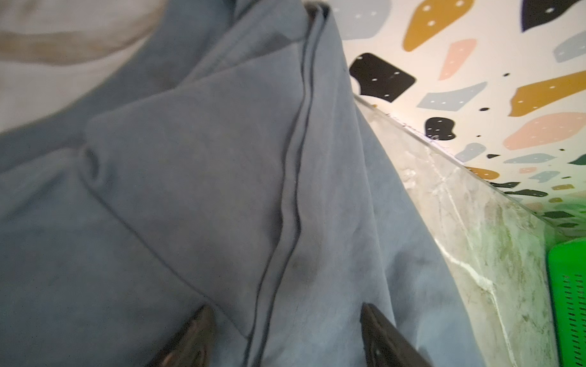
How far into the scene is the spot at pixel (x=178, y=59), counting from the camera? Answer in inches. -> 4.0
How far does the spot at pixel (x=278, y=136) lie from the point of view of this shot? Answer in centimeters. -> 11.8
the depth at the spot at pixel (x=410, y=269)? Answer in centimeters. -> 16.0
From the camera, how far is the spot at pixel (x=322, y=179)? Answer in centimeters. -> 12.5
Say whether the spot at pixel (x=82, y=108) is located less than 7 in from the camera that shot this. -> yes
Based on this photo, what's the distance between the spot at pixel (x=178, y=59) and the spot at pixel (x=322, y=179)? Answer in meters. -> 0.090
